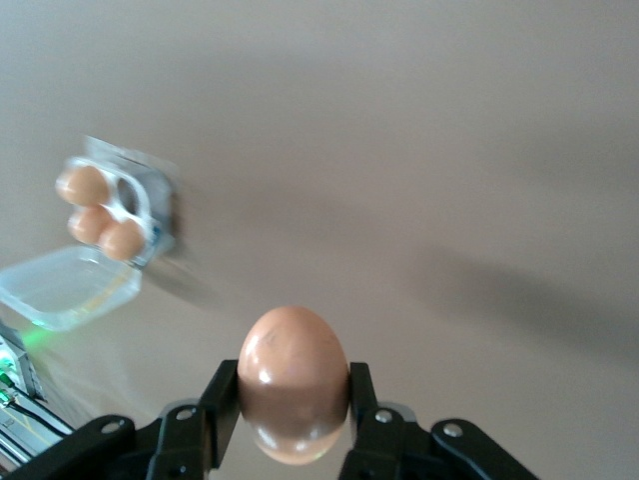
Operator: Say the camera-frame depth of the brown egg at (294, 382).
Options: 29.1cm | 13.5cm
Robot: 13.5cm
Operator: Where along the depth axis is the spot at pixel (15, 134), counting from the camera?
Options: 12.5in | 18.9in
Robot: 18.9in
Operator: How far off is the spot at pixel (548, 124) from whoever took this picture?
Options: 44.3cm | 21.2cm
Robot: 21.2cm
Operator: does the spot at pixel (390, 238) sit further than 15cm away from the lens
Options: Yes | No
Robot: Yes
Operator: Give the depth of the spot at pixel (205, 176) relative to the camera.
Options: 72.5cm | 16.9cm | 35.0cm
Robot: 35.0cm
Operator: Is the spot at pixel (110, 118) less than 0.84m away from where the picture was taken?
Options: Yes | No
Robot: Yes
